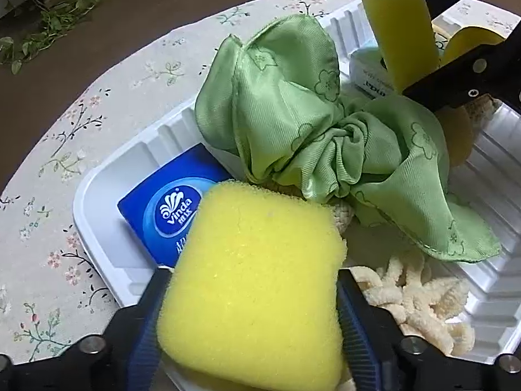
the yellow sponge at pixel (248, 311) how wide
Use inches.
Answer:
2.0 in.
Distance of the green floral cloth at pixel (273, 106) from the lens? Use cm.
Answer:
11.6 cm.
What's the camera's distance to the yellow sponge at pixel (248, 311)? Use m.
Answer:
0.098 m.
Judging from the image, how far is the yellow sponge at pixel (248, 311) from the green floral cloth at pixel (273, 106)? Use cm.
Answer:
6.8 cm.
